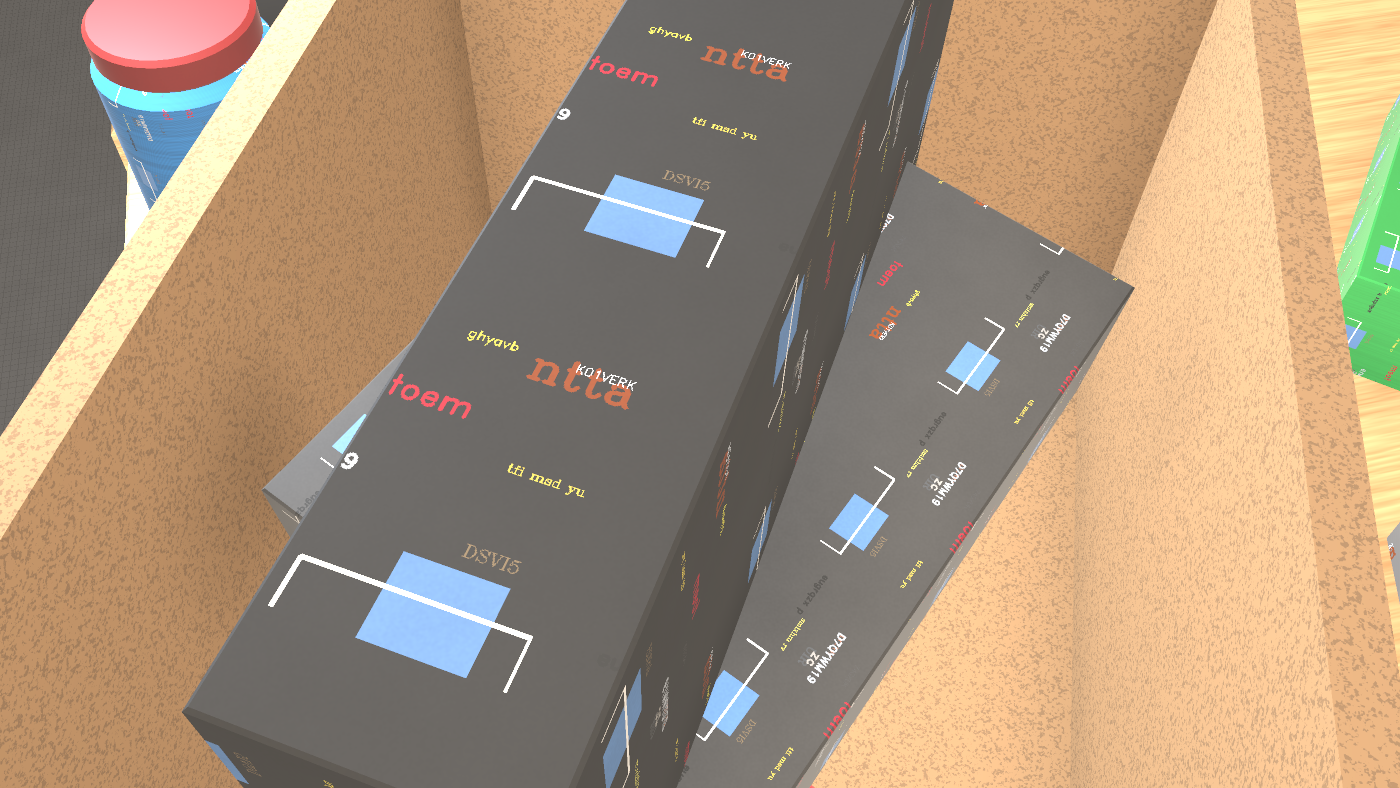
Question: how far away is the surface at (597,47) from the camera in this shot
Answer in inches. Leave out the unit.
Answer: 10.5

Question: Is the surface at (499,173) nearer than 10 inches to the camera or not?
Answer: No

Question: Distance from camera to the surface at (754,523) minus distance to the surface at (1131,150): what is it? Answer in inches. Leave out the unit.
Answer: -7.6

